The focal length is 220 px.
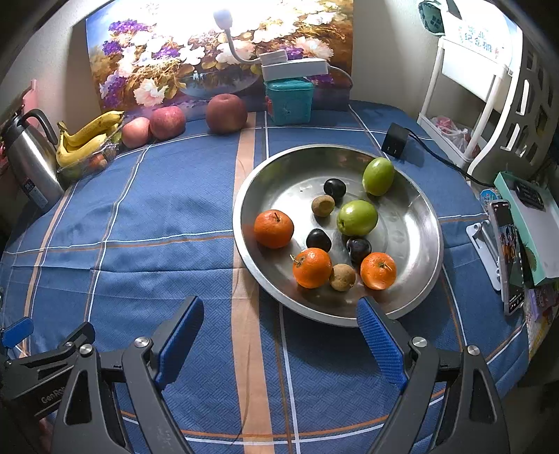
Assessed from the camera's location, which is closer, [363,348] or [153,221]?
[363,348]

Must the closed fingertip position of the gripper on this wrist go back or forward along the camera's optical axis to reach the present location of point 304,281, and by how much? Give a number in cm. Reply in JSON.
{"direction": "forward", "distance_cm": 5.4}

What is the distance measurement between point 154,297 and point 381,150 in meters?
0.405

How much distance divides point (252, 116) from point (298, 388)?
0.461 m

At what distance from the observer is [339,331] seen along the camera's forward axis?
0.580 ft

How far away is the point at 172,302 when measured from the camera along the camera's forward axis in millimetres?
193

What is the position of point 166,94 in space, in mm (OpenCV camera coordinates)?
(-243, -316, 338)

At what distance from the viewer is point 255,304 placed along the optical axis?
0.194m

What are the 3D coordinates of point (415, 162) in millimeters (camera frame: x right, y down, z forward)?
(247, -140, 311)

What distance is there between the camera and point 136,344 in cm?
6.3

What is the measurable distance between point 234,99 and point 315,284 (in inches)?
13.07

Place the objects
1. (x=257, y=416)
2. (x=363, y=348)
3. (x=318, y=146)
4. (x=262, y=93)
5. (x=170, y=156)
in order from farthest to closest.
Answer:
(x=262, y=93)
(x=170, y=156)
(x=318, y=146)
(x=363, y=348)
(x=257, y=416)

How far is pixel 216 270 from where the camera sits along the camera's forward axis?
8.35 inches

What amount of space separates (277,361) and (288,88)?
38.8 centimetres

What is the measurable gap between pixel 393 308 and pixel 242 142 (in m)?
0.321

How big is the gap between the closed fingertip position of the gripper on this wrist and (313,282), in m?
0.059

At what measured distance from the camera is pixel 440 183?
286 millimetres

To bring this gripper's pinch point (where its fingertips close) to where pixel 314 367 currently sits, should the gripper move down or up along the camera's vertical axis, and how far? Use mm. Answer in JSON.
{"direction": "down", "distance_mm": 75}

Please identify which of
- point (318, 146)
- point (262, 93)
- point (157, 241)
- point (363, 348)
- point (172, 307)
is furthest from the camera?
point (262, 93)

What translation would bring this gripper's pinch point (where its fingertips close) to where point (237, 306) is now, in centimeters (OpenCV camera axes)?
(-4.0, 2.6, 6.3)

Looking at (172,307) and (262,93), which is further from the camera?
(262,93)

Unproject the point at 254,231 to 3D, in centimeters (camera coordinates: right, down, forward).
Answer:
(-2.4, -0.9, 21.3)

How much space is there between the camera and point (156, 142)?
1.174ft

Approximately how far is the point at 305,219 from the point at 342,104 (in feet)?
1.107

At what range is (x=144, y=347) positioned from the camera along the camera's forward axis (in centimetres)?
6.3

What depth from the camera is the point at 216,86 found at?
1.139 feet

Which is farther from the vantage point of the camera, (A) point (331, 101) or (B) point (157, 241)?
(A) point (331, 101)
